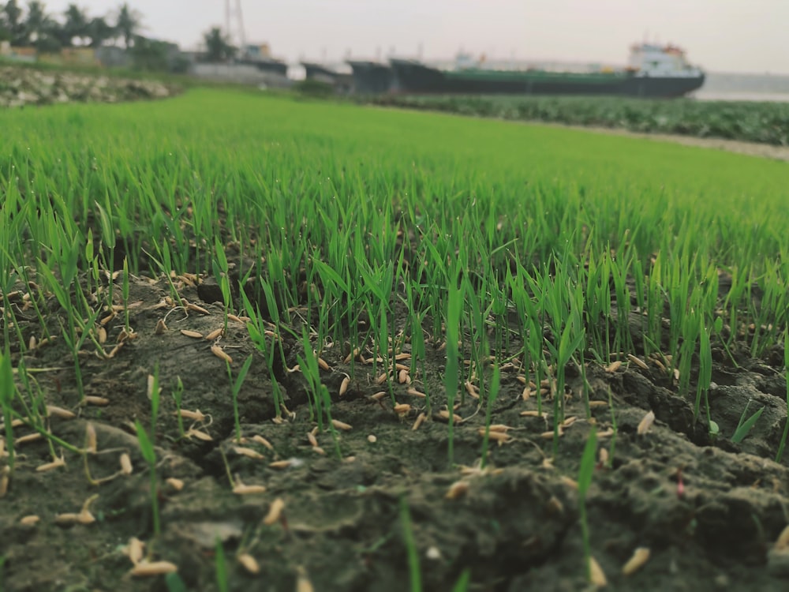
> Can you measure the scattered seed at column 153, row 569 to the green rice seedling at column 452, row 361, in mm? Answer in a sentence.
Going straight from the scattered seed at column 153, row 569 to the green rice seedling at column 452, row 361 covers 71 millimetres.
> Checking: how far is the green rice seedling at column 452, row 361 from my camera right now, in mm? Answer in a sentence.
Measured from the camera, the green rice seedling at column 452, row 361 is 150 millimetres away.
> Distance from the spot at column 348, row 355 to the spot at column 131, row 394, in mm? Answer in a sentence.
A string stretched from the spot at column 131, row 394 to the spot at column 348, row 355 would measure 63 millimetres.
